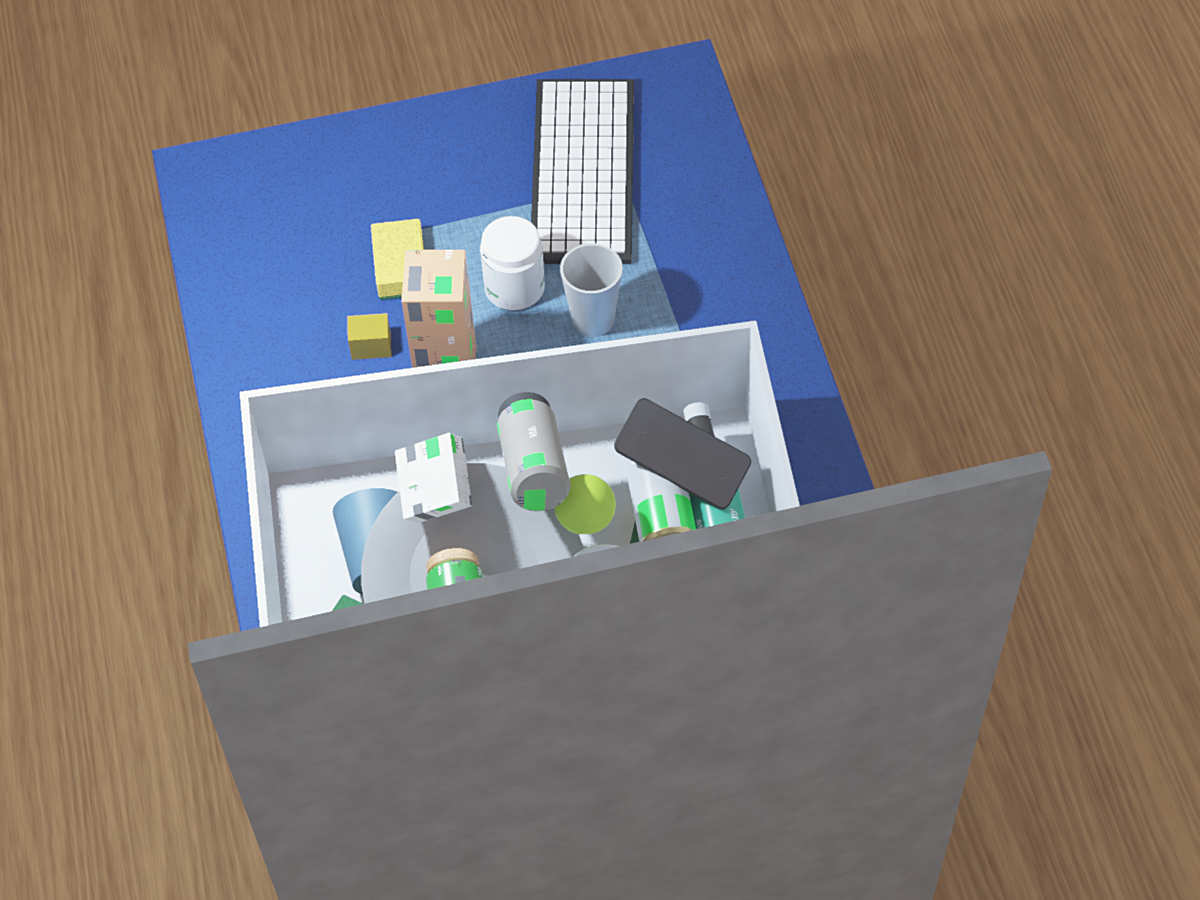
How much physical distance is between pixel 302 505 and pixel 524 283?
1.280ft

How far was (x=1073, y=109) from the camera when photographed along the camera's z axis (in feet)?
13.19

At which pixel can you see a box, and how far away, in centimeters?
[433,478], 258.4 centimeters

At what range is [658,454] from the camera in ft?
8.67

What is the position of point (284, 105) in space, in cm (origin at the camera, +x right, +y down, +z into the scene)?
(-55.5, -60.6, 406.0)

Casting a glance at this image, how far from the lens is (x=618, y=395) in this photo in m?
2.75

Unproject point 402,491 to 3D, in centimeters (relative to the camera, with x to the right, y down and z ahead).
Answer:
(-22.3, 4.7, 260.1)

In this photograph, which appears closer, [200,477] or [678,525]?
[678,525]

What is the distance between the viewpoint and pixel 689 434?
265.2cm

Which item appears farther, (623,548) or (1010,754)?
(1010,754)

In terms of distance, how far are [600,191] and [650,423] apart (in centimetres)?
45.3

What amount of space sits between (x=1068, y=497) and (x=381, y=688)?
175.2 centimetres

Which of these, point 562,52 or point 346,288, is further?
point 562,52

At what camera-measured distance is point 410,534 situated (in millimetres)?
2630

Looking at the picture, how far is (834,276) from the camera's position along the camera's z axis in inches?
151.12

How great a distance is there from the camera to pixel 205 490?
3.64 meters

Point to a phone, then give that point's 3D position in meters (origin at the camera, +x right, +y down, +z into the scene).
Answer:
(682, 453), at (0.095, 0.004, 2.646)

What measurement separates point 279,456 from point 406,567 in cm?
24.0

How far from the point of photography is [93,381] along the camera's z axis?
3.75 m
